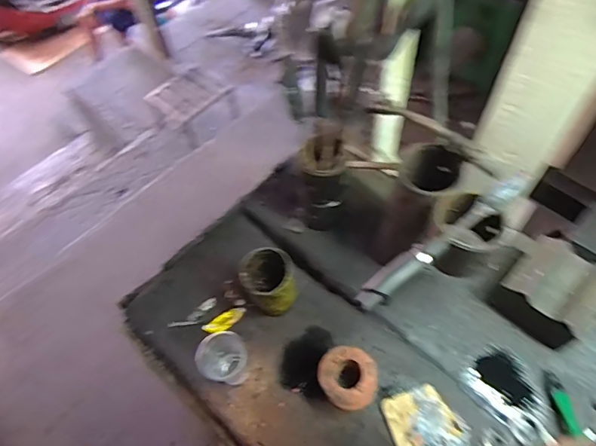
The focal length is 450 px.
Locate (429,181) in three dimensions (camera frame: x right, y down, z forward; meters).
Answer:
(0.192, -0.060, 0.659)

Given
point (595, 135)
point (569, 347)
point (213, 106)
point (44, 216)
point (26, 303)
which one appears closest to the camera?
point (569, 347)

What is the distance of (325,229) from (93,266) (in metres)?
1.285

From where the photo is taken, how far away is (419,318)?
2.472ft

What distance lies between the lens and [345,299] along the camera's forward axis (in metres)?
0.777

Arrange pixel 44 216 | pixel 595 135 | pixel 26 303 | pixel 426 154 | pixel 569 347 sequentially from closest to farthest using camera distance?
pixel 426 154 → pixel 569 347 → pixel 595 135 → pixel 26 303 → pixel 44 216

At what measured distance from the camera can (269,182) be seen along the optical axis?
35.66 inches

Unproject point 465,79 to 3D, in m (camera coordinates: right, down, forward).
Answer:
(0.805, -0.690, 2.163)

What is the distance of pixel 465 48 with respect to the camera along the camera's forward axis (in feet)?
6.802

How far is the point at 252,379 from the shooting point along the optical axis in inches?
27.87

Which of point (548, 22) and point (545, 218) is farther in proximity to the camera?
point (545, 218)

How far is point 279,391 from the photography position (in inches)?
27.51

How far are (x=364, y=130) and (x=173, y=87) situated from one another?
87.48 inches

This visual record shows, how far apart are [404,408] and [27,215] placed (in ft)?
7.711

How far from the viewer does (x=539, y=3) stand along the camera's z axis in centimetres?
65.1

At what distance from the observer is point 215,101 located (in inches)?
94.75

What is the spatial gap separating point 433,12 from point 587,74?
279 mm

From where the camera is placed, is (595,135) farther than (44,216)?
No

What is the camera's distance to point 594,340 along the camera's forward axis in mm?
703

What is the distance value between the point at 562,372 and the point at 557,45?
498mm

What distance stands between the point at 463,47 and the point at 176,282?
1841mm

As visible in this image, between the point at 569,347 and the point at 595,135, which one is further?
the point at 595,135

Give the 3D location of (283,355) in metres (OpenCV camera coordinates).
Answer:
(-0.024, 0.215, 0.727)
